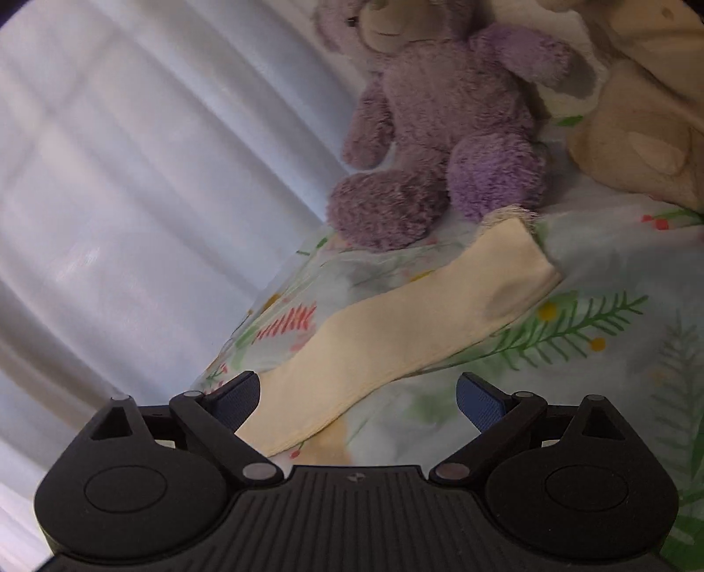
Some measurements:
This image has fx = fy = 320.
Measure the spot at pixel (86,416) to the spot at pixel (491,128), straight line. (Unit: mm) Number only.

793

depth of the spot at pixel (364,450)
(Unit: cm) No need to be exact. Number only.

21

